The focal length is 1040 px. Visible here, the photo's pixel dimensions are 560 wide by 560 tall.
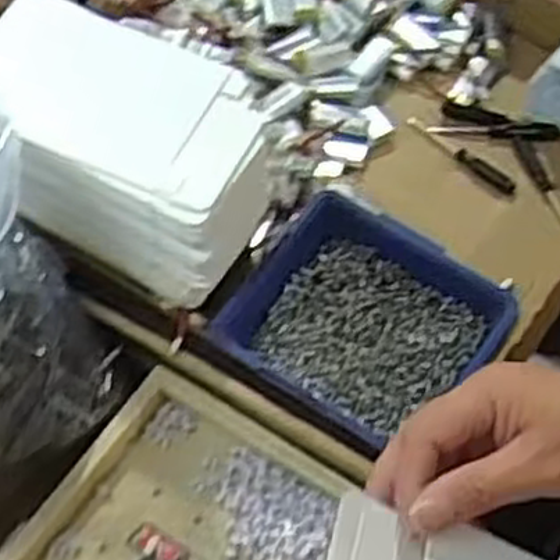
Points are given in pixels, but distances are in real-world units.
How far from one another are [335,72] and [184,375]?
0.799ft

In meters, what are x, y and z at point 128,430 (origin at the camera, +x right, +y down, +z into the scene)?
(-0.087, 0.087, 0.608)

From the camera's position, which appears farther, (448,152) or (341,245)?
(448,152)

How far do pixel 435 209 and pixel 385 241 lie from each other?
83 millimetres

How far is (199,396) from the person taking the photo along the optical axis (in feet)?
1.989

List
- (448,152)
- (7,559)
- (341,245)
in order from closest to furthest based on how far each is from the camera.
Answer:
(7,559), (341,245), (448,152)

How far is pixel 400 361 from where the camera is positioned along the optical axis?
60.5 cm

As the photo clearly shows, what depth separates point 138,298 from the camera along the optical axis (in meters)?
0.626

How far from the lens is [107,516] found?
1.958 feet

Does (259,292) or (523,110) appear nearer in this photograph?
(259,292)

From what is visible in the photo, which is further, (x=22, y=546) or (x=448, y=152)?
(x=448, y=152)

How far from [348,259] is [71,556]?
23.3cm

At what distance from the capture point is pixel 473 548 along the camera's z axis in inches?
16.16

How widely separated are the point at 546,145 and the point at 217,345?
0.274 metres

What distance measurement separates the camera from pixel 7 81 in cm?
65.3

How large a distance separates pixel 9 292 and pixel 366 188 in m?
0.263

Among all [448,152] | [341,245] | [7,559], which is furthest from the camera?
[448,152]

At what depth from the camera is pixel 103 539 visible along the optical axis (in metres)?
0.591

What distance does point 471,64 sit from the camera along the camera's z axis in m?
0.726

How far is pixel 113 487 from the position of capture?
1.977 feet

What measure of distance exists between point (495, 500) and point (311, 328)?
0.230 m

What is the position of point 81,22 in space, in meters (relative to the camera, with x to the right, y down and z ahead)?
(-0.115, -0.149, 0.626)

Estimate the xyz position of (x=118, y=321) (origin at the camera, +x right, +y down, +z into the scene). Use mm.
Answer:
(-92, 24, 610)
